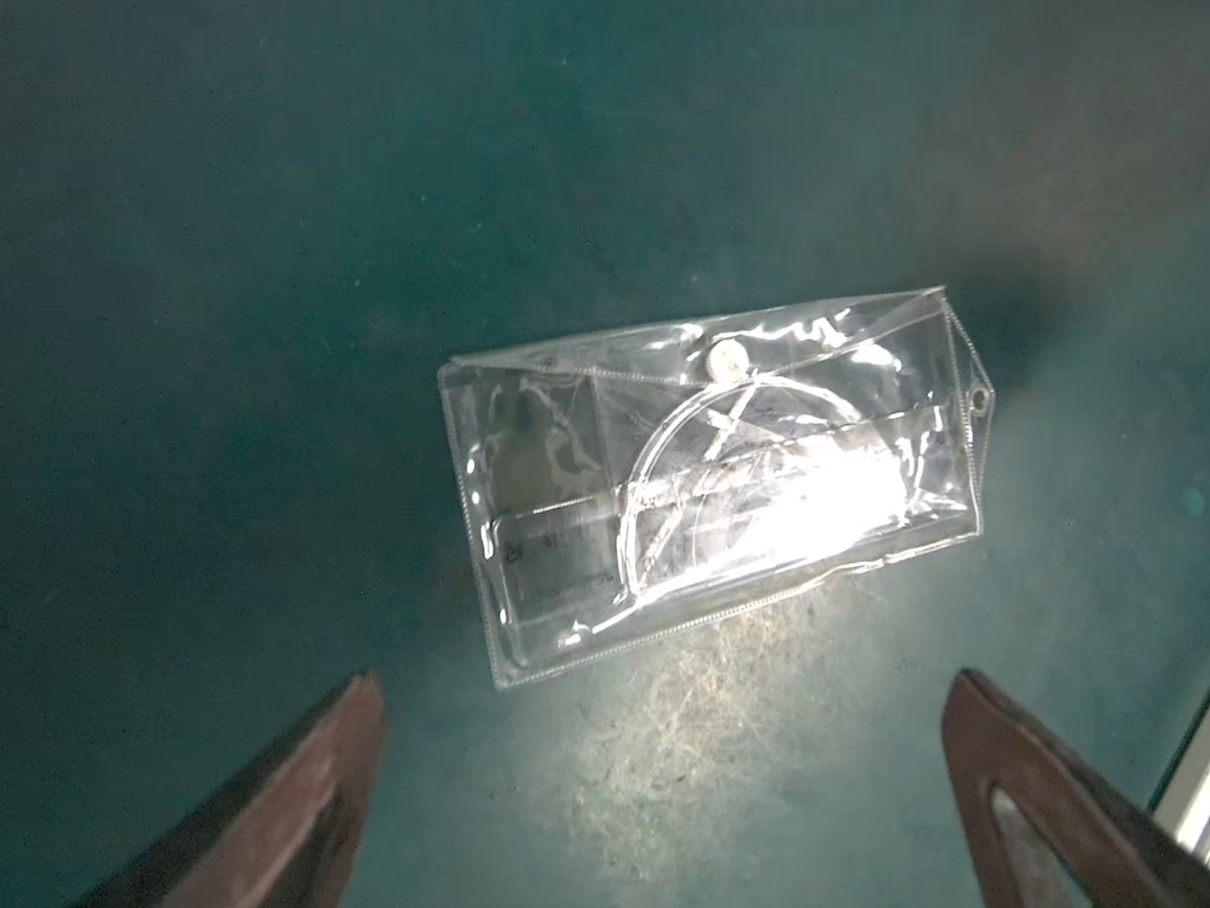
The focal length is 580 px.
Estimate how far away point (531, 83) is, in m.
0.177
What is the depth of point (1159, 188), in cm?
24.4
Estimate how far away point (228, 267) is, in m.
0.153
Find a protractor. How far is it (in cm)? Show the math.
Location: (755, 461)
Endpoints: (729, 381), (773, 569)
Span in the image = sqrt((773 - 729)^2 + (569 - 381)^2) = 193 px
Physical span ≈ 5.9 cm
Distance from the camera = focal length * physical span / span in the image = 580 * 5.9 / 193 = 17.7 cm
